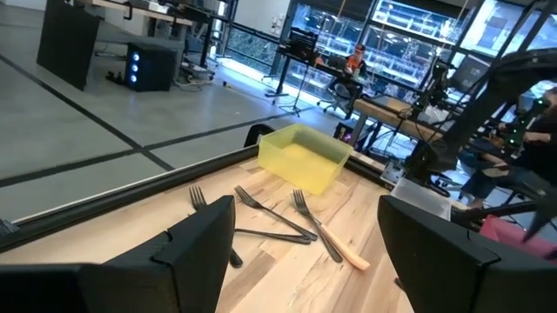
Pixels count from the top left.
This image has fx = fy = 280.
Input: Determine if the end effector, advanced 75 centimeters along its pointing direction, would still be short of the dark fork located at (248, 200). Return JSON.
Output: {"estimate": false}
Input: Which side of the fingers is the dark fork located at (248, 200) on, and how far over? (Unit: centimeters) Return JSON. Positive means left.
Output: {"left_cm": 7.3}
Input: Should the TCP slide left or right to align with the orange handle? Return JSON.
Output: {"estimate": "right"}
Input: Self-check: in my camera frame, up or down to aim at the orange handle? Return JSON.
Output: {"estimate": "down"}
Input: Camera-to-orange handle range? (Unit: centimeters) Return JSON.
Output: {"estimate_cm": 46.3}
